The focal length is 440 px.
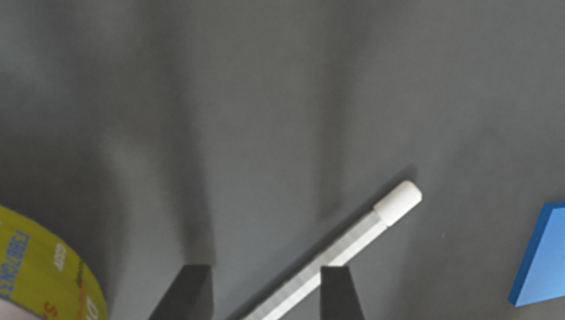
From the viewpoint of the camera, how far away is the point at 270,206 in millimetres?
123

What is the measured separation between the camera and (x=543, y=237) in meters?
0.163

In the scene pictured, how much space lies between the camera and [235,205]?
0.120 metres

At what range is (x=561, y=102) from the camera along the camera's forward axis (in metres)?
0.142

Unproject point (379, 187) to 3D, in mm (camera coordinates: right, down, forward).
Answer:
(30, 9, 133)

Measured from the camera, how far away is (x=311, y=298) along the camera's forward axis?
0.472ft

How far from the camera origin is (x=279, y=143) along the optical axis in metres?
0.116

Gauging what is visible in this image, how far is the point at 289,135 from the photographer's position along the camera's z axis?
0.116 m

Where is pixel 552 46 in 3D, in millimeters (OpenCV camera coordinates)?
(83, -35, 131)

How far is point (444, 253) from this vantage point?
0.510 ft
